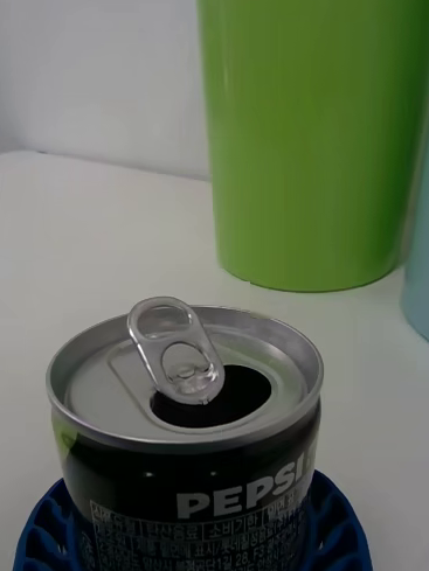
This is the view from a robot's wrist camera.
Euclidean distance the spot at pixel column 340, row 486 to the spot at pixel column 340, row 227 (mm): 171
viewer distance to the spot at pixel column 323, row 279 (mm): 326
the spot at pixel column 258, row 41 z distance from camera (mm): 264
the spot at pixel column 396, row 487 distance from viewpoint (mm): 188
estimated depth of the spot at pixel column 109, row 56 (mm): 600
